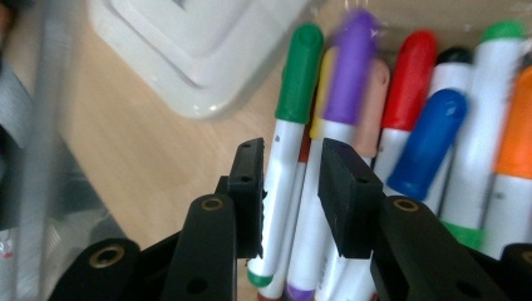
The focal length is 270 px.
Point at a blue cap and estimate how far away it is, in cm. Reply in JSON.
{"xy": [434, 132], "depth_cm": 11.2}
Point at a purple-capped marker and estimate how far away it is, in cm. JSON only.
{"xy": [355, 42], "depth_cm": 12.3}
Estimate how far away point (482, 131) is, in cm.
11.6
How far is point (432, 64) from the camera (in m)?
0.125
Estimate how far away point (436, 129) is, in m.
0.111
